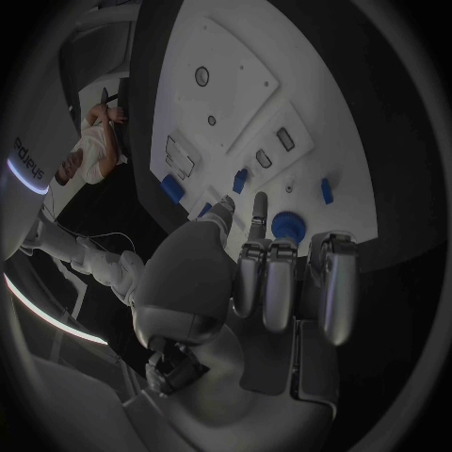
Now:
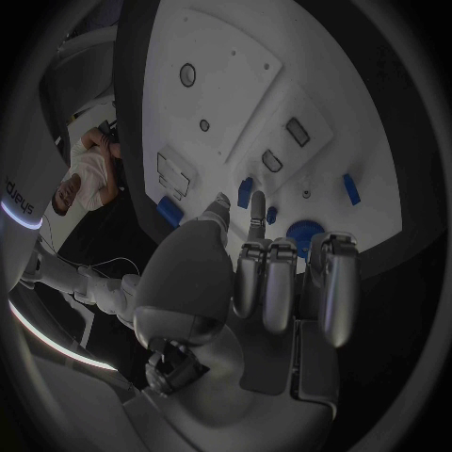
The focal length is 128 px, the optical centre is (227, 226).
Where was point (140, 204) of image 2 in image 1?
[142, 179]
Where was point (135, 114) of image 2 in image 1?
[149, 97]
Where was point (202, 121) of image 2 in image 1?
[210, 117]
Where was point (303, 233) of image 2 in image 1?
[286, 222]
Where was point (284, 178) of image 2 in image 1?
[272, 174]
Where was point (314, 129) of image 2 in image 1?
[298, 139]
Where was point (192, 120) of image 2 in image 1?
[202, 114]
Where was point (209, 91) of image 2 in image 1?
[219, 94]
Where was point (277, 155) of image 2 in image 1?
[268, 155]
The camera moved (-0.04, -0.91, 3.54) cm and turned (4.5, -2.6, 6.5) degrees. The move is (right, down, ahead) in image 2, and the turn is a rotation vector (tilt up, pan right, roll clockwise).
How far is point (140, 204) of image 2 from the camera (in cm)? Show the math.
In image 1: (142, 179)
Lens distortion: too large to triangulate
Depth ≈ 38.4 cm
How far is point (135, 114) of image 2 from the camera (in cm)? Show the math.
In image 1: (149, 97)
Lens distortion: too large to triangulate
Depth ≈ 16.3 cm
